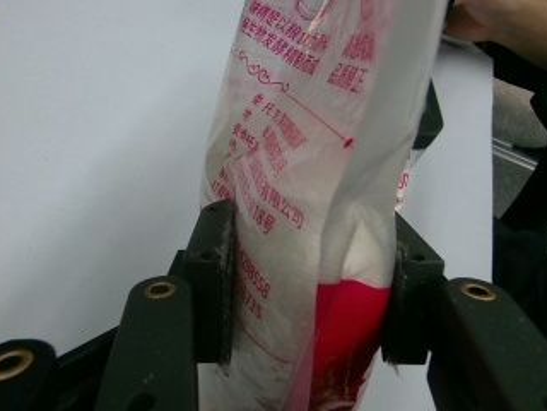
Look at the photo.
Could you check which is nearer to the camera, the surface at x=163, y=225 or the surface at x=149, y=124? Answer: The surface at x=163, y=225
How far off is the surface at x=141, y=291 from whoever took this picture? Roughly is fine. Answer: 7 centimetres
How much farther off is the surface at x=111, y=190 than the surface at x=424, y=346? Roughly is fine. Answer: 19 centimetres
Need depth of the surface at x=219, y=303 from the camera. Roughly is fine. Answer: 8 centimetres
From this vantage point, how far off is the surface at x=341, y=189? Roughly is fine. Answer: 7 centimetres
